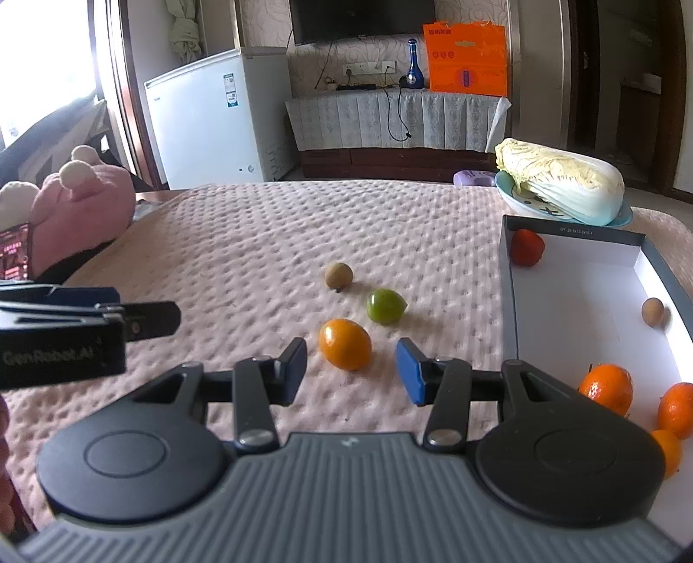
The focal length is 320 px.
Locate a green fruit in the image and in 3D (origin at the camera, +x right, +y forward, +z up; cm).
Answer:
(385, 306), at (2.5, 23.6, -3.0)

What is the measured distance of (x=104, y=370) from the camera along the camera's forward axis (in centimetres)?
8.4

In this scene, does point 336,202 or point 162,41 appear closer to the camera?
point 336,202

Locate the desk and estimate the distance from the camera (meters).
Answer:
(243, 242), 0.380 meters

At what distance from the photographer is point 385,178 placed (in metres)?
1.769

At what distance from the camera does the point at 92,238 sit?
0.362 metres

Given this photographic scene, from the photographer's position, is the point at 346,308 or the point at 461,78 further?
the point at 461,78

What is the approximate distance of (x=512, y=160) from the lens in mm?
391

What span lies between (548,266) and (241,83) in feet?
5.590

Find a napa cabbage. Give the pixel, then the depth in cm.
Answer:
(563, 182), 32.3 cm

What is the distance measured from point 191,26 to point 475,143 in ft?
7.341

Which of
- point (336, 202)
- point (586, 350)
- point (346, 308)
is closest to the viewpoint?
point (586, 350)

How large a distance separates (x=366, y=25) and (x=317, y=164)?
957 mm

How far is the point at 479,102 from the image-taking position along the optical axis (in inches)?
53.30

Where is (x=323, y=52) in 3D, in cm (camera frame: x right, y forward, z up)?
(-18.2, 178.9, 141.9)

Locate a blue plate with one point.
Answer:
(506, 190)

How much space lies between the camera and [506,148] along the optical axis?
40.2 cm

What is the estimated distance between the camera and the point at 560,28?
3.972 feet

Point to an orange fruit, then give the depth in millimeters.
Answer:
[345, 350], 202 millimeters

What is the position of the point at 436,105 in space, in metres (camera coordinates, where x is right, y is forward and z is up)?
(0.430, 1.442, 0.814)

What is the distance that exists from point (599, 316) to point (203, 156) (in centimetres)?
204.7

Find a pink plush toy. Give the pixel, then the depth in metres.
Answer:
(82, 208), 0.348 metres

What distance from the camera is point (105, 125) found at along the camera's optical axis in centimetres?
97.7
